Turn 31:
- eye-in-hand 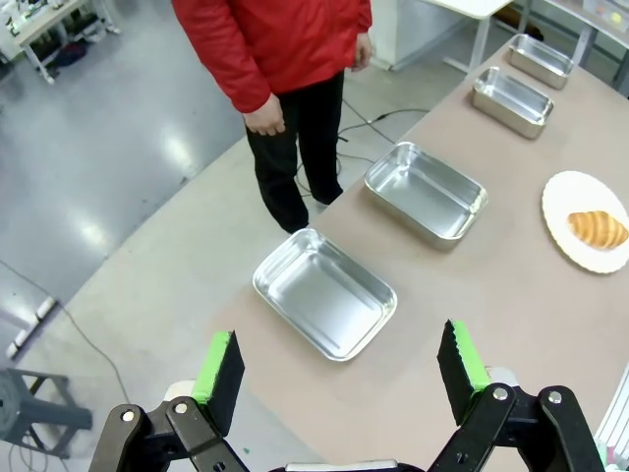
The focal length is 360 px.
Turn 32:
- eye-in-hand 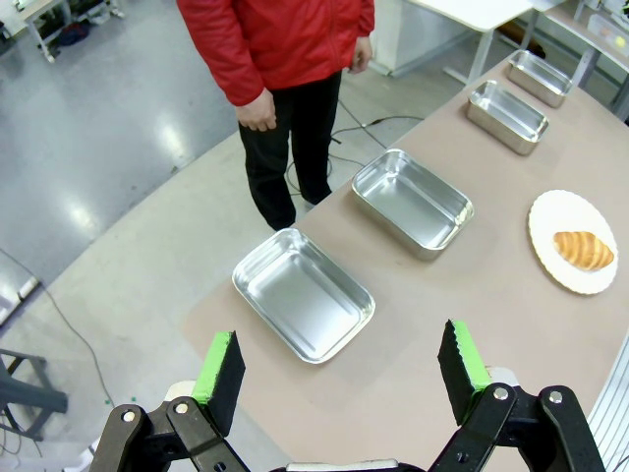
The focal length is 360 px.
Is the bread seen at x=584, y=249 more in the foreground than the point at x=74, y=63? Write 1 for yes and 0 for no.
1
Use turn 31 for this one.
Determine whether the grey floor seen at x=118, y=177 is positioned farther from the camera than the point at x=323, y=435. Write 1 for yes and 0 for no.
1
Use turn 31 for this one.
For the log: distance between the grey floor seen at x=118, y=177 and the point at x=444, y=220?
About 1.99 meters
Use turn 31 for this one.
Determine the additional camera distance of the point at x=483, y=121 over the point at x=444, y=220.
About 0.11 meters
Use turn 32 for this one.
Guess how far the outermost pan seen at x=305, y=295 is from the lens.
About 0.53 meters
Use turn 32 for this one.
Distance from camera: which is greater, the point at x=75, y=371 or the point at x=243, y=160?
The point at x=243, y=160
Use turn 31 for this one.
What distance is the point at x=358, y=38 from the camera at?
About 0.82 meters
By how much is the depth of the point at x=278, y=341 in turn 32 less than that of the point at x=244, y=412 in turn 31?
0.73 meters
